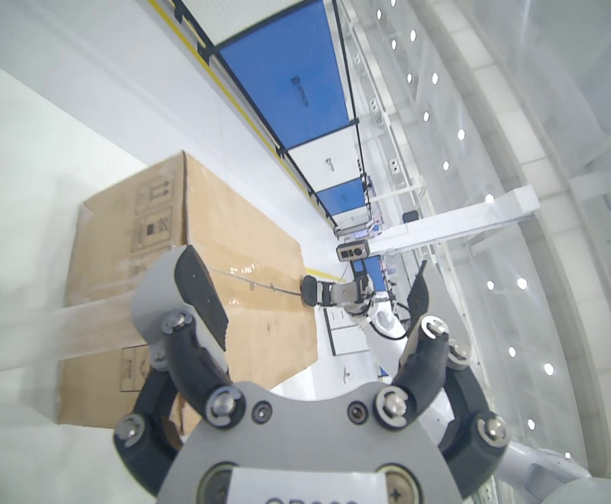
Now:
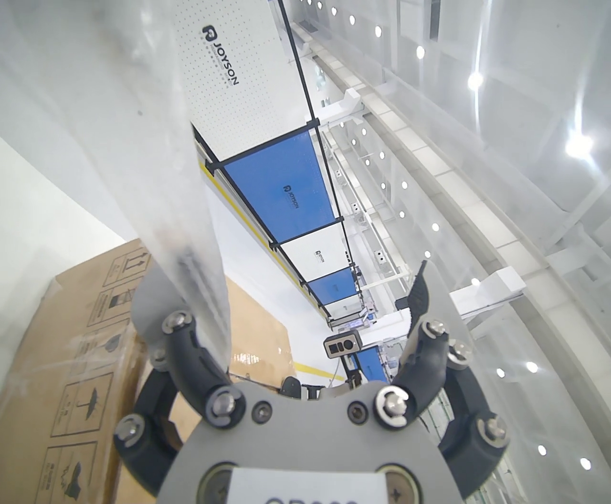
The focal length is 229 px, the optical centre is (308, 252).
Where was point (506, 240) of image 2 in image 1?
[533, 156]
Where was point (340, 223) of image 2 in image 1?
[354, 126]
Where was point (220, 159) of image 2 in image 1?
[215, 42]
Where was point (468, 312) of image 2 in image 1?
[474, 229]
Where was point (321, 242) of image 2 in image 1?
[333, 149]
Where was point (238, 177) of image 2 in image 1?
[238, 65]
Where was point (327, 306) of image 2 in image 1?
[335, 217]
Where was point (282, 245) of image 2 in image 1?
[290, 151]
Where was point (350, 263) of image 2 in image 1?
[361, 173]
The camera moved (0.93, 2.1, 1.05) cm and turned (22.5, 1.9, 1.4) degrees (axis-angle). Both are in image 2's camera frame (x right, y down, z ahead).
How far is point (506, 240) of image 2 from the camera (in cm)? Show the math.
Same point in image 1: (533, 156)
Lens distortion: too large to triangulate
Depth ≈ 466.6 cm
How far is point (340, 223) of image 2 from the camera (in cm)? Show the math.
Same point in image 1: (354, 126)
Lens distortion: small
With the camera's turn undone = (354, 126) rotated by (-22.5, -1.9, -1.4) degrees = (339, 226)
Parallax in y = 226 − 223 = 3 px, too small to triangulate
Depth ≈ 322.7 cm
